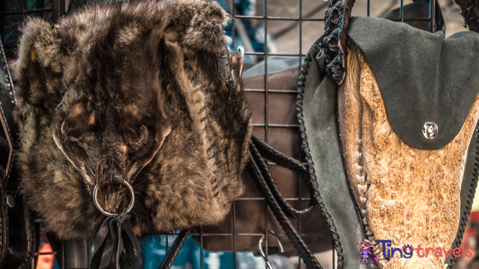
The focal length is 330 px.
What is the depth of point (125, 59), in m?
0.383
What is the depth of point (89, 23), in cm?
39.9
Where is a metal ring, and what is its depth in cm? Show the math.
Pixel: (108, 213)
Edges: (93, 202), (134, 197)
Size in pixels = √((134 − 93)² + (202 − 197)²) = 41 px
Real size ≈ 4.8 cm
Depth = focal length × real size / size in pixels = 330 × 4.8 / 41 = 38.6 cm
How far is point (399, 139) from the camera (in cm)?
42.1
